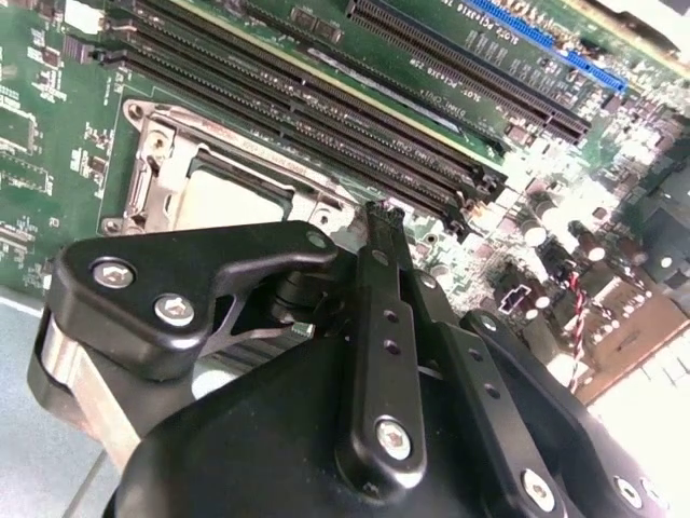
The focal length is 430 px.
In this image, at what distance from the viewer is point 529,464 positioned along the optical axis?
0.069 m

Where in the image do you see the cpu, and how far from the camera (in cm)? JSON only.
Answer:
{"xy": [232, 199], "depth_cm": 16.8}

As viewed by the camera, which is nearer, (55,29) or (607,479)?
(607,479)

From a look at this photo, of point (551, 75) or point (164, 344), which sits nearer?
point (164, 344)

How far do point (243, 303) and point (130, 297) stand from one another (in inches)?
1.35

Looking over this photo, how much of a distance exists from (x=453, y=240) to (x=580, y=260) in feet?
0.177

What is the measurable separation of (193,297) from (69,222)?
5.90 inches

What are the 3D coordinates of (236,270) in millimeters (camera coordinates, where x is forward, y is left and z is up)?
(91, 23, -3)

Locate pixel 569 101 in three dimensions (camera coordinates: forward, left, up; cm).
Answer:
(14.7, -7.9, 5.4)

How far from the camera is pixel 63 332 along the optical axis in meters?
0.071

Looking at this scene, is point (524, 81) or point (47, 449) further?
point (47, 449)

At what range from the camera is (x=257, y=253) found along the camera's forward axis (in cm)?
9.8

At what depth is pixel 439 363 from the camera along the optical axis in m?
0.093

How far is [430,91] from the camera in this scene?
149 millimetres

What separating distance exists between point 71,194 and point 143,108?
57 millimetres

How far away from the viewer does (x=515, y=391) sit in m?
0.102

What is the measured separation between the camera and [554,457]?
9.1 cm

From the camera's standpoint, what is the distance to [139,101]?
157 millimetres
